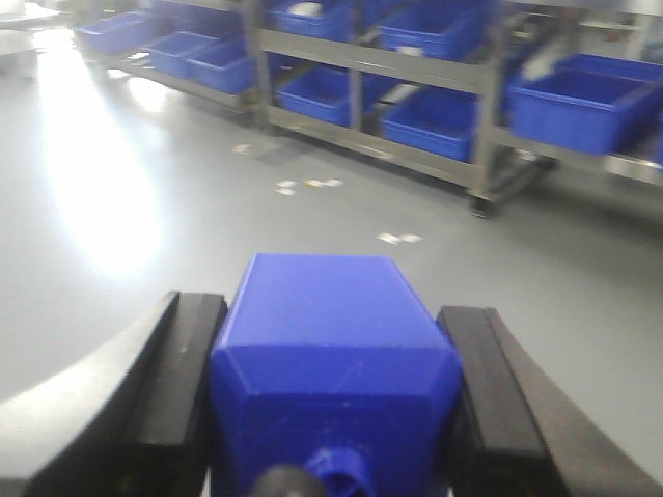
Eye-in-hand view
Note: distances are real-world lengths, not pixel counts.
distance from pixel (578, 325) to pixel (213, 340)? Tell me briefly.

approx 1.65m

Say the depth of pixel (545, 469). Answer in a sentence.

I'd estimate 0.07m.

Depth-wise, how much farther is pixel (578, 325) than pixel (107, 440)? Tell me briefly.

1.48m farther.

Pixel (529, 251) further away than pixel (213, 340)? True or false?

true

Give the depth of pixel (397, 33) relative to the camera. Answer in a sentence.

Its depth is about 2.03m.

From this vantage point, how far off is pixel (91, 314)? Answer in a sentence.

I'd say 1.61m.

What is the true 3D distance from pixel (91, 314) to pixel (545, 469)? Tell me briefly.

1.73m

